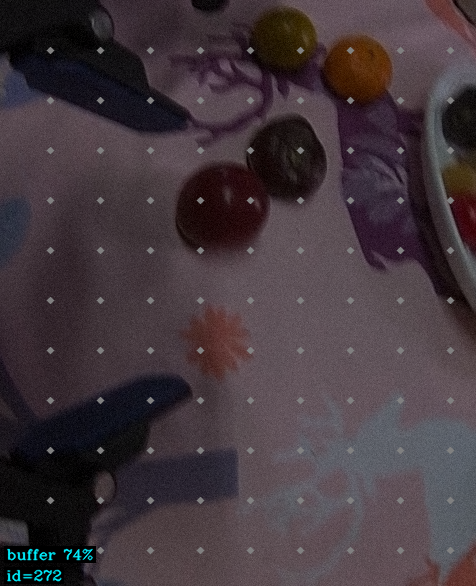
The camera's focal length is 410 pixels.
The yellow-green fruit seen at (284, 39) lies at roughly 20 centimeters from the camera.
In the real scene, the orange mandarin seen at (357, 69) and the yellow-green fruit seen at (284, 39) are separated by 5 centimeters, point to point.
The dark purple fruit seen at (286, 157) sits 19 centimeters from the camera.
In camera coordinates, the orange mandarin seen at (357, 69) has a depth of 21 centimeters.
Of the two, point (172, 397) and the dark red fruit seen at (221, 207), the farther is the dark red fruit seen at (221, 207).
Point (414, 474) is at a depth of 20 centimeters.
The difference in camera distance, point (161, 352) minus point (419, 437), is -4 centimeters.
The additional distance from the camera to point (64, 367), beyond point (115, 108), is 6 centimeters.
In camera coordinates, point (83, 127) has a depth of 18 centimeters.
